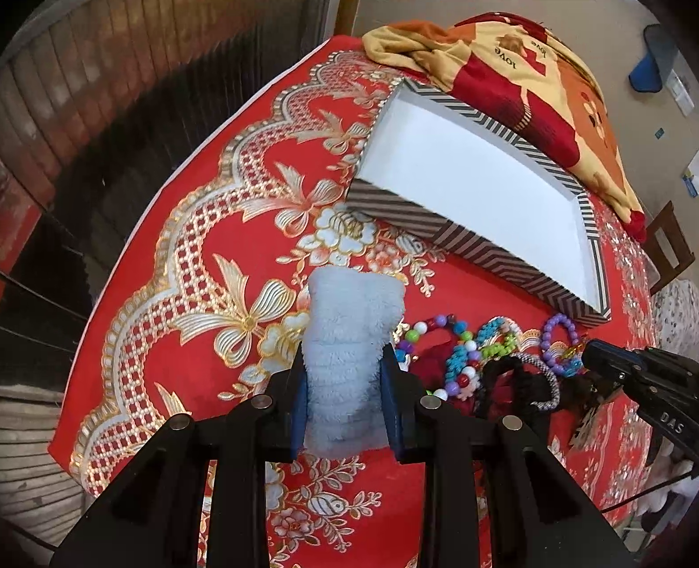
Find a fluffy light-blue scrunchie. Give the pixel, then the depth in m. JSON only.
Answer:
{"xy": [347, 351], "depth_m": 0.100}

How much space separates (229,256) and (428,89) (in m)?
0.319

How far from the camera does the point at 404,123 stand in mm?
286

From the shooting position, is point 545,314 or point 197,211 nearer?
point 197,211

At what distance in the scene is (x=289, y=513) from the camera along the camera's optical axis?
133 mm

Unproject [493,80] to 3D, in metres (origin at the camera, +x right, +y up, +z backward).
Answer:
(0.260, 0.365, -0.342)

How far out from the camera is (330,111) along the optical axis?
0.273 metres

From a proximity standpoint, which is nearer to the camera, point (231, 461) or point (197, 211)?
point (231, 461)

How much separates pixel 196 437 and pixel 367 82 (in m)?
0.428

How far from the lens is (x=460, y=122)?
1.019 feet

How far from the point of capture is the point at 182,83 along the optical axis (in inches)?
9.61

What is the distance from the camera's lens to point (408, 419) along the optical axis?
72mm

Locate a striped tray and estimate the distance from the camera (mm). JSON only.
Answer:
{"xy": [515, 261], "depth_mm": 201}

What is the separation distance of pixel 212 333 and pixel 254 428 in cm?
12.3

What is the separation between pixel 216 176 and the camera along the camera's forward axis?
21.2cm

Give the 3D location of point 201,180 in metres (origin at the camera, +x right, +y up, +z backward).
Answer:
(-0.131, 0.094, -0.208)

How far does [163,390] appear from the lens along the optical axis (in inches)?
5.75

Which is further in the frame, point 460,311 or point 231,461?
point 460,311

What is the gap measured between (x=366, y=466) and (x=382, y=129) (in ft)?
1.024
